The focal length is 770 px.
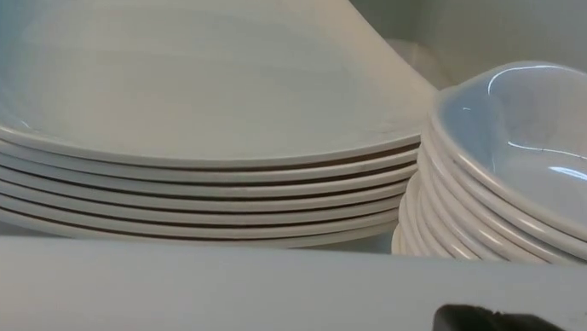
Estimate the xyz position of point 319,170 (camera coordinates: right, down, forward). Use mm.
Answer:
(11, 2, 330)

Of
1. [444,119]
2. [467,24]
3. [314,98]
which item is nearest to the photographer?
[444,119]

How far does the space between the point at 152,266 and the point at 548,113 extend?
0.249 metres

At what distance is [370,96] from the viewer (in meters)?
0.390

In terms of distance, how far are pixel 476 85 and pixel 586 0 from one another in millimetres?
132

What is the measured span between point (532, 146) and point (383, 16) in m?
0.290

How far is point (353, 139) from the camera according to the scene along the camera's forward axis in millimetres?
348

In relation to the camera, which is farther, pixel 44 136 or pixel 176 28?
pixel 176 28

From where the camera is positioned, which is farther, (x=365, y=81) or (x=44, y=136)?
(x=365, y=81)

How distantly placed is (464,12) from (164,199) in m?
0.315

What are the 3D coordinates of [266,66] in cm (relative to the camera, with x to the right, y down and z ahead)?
(-1.5, -5.4, 41.4)

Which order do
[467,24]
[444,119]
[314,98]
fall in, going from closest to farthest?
[444,119] < [314,98] < [467,24]

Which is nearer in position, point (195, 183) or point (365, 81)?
point (195, 183)

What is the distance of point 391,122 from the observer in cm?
36.4

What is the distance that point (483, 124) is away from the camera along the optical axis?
32.6 cm

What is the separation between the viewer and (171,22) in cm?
44.4

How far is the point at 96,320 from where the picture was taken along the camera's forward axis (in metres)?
0.123

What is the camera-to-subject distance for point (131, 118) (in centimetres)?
35.1

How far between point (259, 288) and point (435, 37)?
48.5 cm

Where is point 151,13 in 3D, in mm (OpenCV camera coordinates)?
(-84, -90, 448)

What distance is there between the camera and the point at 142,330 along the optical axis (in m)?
0.123

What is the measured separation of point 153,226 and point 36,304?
0.638 feet

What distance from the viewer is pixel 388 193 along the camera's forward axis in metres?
0.343
